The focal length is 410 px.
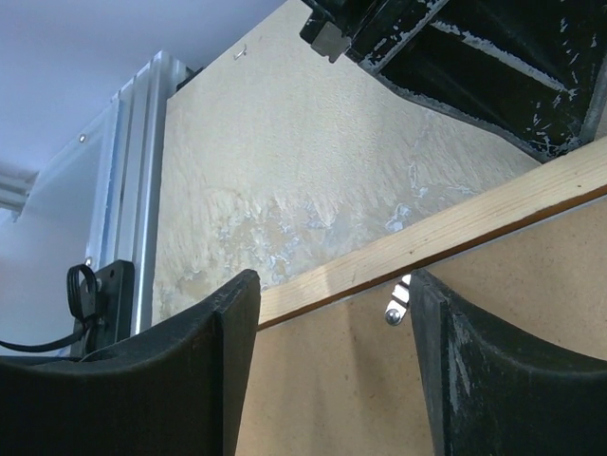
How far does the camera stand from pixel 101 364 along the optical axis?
6.6 centimetres

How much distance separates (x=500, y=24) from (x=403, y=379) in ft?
0.39

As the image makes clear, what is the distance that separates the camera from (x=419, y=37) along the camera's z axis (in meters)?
0.10

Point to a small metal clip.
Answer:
[395, 306]

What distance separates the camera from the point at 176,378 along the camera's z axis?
7.4 cm

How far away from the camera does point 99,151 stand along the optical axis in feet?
1.42

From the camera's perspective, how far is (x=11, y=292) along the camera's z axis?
493 mm

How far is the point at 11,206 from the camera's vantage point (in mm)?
542

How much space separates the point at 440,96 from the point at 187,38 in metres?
0.33

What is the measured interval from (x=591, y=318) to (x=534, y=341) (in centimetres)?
5.3

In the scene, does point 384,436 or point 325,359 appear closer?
point 384,436

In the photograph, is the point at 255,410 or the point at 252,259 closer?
the point at 255,410

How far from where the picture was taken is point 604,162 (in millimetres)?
117

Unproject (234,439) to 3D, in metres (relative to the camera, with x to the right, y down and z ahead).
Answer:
(-0.019, 0.058, 0.115)

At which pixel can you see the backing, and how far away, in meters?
(574, 286), 0.120 meters

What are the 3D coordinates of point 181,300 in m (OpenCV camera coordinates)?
(-0.079, 0.047, 0.275)

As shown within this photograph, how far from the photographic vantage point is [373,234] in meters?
0.19

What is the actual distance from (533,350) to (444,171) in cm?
11.0

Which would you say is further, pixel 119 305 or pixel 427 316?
pixel 119 305
